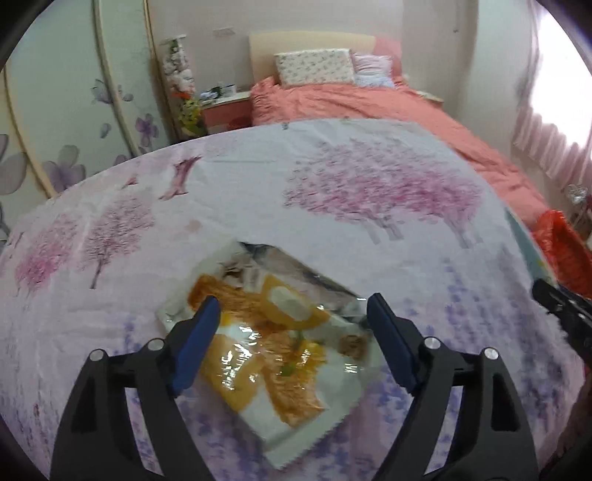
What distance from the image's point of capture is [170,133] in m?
1.822

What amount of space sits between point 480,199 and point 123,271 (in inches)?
16.30

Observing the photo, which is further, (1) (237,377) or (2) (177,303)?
(2) (177,303)

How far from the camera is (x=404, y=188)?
229 mm

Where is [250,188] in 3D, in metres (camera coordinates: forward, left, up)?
(0.237, 0.048, 0.057)

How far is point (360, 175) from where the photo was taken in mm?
246

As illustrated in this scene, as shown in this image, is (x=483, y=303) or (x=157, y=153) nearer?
(x=483, y=303)

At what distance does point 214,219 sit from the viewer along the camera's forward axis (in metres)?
0.209

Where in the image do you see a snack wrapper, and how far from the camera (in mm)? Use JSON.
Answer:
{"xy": [274, 340], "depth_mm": 123}

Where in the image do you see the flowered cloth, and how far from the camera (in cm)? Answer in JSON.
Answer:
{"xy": [333, 207], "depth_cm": 21.1}

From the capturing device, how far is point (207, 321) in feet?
0.318

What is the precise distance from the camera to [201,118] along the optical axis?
1719mm

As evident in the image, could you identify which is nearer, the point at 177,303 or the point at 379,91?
the point at 177,303

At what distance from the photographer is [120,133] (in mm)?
1031

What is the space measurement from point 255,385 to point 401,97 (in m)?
2.030

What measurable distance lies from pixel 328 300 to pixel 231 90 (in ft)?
6.919

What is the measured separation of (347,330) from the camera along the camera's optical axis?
0.406ft

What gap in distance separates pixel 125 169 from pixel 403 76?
2622 millimetres

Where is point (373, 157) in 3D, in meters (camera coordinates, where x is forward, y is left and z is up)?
(0.273, -0.104, 0.111)
